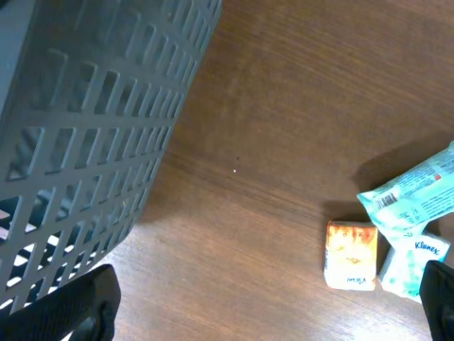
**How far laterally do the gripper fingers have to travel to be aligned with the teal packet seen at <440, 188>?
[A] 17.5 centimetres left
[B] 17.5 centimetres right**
B

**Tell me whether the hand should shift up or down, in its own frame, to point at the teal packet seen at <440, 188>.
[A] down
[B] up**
A

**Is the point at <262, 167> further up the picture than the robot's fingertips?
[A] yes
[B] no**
A

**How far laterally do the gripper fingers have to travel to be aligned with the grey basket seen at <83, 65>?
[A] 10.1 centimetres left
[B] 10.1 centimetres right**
A

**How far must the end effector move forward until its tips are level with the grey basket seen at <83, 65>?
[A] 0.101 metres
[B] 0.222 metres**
A

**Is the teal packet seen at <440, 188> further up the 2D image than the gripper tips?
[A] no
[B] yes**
B

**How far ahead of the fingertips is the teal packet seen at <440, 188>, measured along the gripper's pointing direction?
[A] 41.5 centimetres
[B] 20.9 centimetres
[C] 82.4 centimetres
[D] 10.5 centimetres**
B

